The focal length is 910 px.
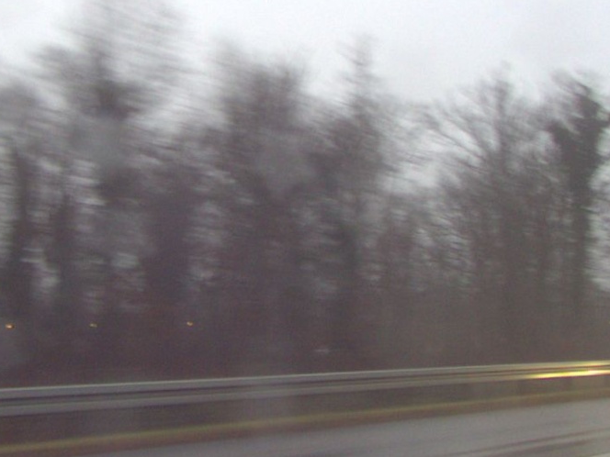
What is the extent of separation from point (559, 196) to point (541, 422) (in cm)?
4388

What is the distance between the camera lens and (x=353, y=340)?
1804 inches

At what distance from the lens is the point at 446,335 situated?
117 feet

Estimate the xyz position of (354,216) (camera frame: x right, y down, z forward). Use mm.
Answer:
(2302, -559, 46791)

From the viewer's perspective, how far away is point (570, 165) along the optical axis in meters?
63.0

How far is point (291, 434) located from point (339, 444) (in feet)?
3.52

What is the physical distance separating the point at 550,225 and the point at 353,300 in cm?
1763

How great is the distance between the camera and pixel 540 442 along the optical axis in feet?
38.9

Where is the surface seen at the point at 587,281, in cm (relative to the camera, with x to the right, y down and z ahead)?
(1771, 340, 6206)

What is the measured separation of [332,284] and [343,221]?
3947mm

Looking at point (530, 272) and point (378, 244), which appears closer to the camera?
point (378, 244)

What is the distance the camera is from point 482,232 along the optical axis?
171ft

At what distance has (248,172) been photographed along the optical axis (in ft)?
101

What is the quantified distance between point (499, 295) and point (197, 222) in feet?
102

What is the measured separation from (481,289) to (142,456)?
143ft

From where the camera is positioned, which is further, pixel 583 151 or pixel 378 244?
pixel 583 151

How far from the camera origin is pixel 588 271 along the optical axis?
62180 millimetres

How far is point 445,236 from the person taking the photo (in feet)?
191

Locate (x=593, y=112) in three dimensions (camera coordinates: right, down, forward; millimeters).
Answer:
(17940, -6891, 62766)

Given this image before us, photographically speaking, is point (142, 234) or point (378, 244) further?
point (378, 244)

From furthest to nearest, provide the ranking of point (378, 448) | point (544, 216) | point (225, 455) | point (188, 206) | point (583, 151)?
1. point (583, 151)
2. point (544, 216)
3. point (188, 206)
4. point (378, 448)
5. point (225, 455)

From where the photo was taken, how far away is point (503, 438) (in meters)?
12.2

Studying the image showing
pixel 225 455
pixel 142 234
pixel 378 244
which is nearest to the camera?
pixel 225 455
